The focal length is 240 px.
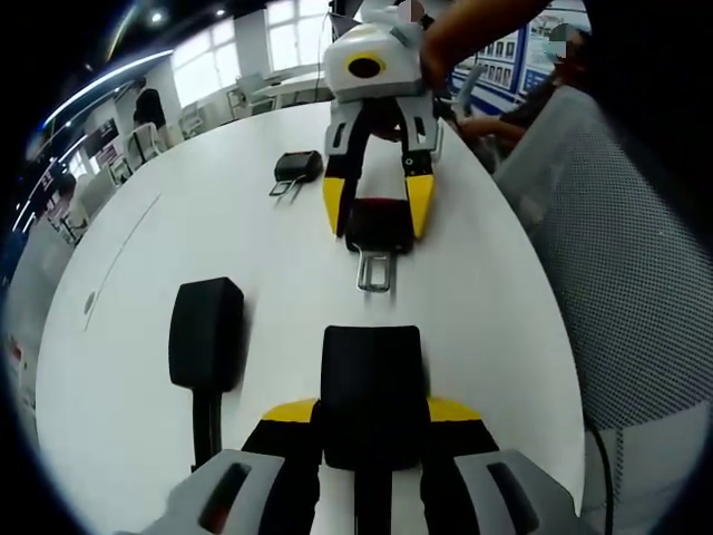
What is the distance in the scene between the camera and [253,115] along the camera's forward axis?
5.055 feet

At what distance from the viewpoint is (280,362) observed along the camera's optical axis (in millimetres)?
134

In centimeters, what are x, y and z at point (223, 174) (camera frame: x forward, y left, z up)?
(28.5, 22.2, 17.1)

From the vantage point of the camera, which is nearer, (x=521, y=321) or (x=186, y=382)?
(x=186, y=382)

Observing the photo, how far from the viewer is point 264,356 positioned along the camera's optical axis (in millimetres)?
136

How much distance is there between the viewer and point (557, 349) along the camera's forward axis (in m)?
0.13

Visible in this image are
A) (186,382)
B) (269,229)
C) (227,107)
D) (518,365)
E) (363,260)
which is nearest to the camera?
(186,382)

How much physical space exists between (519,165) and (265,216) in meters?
0.30

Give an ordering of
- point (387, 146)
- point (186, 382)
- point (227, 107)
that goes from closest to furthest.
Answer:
point (186, 382) → point (387, 146) → point (227, 107)

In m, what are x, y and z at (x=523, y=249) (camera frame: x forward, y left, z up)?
(0.181, -0.144, 0.033)

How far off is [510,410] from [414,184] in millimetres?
170

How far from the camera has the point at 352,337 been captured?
10.4 centimetres

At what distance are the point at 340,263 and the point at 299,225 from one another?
0.06 metres

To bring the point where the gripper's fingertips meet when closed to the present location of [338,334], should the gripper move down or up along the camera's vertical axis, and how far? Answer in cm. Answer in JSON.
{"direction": "up", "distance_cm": 3.6}

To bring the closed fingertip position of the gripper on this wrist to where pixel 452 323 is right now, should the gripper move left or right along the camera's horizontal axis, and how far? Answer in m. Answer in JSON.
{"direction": "right", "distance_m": 0.053}

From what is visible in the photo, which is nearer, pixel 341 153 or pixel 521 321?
pixel 521 321

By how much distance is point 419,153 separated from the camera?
0.527 ft

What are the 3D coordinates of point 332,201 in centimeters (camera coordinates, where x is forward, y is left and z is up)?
(18.2, 2.8, 6.9)

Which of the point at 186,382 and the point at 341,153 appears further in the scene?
the point at 341,153

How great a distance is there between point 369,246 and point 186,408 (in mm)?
181

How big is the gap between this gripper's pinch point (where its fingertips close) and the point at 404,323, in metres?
0.05

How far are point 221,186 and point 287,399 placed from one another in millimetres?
294

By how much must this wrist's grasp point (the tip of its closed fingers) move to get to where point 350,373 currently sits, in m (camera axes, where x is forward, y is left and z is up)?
(-0.020, 0.011, 0.021)

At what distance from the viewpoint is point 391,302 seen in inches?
6.13

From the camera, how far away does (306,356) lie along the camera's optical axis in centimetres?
13.6

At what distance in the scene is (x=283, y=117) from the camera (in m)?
0.44

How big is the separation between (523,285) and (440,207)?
10.6 centimetres
